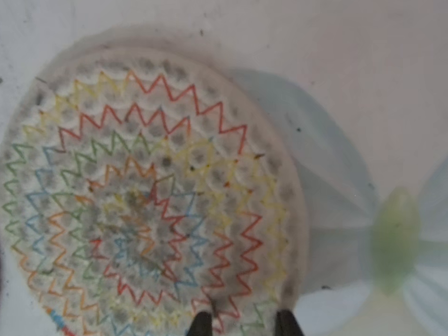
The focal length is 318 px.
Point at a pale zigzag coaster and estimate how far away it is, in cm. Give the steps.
Position in the image: (142, 200)
Edge pixels: (9, 124), (297, 298)
Apparent span = sqrt((297 - 9)^2 + (298 - 124)^2) = 336 px
True span ≈ 10.7 cm
Distance from the camera = focal length * true span / apparent span = 318 * 10.7 / 336 = 10.1 cm
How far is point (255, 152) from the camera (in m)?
0.094
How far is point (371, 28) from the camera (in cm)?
8.6
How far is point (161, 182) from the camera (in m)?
0.100
